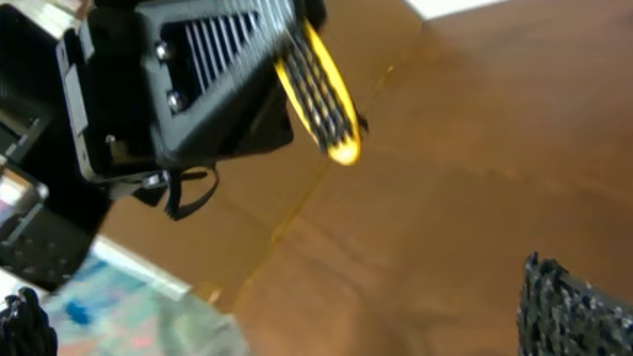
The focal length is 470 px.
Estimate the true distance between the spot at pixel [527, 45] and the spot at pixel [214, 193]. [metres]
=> 0.628 metres
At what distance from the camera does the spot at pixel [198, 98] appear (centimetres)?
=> 17.1 centimetres
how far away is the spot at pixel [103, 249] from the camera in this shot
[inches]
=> 36.0 inches
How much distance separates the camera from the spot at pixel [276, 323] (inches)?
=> 33.2 inches
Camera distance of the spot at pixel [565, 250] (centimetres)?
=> 51.1 centimetres
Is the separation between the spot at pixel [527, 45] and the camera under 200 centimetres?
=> yes
